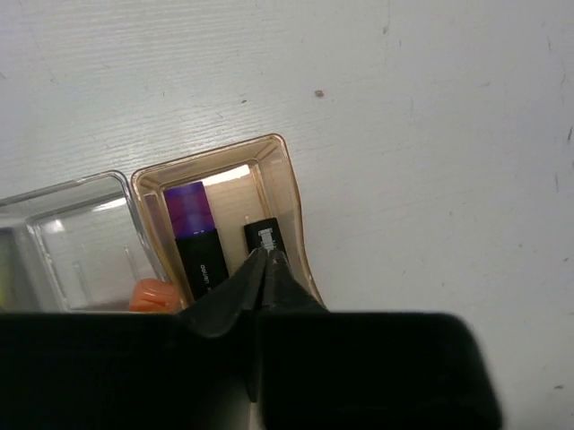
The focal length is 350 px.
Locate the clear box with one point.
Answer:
[76,228]

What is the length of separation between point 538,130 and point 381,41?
0.521ft

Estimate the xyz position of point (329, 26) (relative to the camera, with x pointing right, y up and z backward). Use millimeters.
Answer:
(36, 139, -253)

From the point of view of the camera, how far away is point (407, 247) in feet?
0.90

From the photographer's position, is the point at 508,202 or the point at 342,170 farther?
the point at 508,202

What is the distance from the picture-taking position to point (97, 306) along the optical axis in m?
0.23

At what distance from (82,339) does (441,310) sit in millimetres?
299

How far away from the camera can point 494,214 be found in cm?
29.1

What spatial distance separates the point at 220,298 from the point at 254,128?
0.17 metres

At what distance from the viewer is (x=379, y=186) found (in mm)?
268

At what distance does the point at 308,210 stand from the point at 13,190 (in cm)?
19.0

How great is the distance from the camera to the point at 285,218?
250 millimetres

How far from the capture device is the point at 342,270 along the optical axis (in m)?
0.26

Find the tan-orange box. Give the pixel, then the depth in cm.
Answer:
(289, 192), 25.1 cm

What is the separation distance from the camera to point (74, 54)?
0.22m

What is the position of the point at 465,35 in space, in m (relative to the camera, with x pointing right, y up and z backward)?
(0.148, 0.146, -0.277)

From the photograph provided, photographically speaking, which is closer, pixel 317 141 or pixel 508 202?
pixel 317 141

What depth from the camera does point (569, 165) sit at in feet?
1.00

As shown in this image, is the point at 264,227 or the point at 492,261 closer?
the point at 264,227
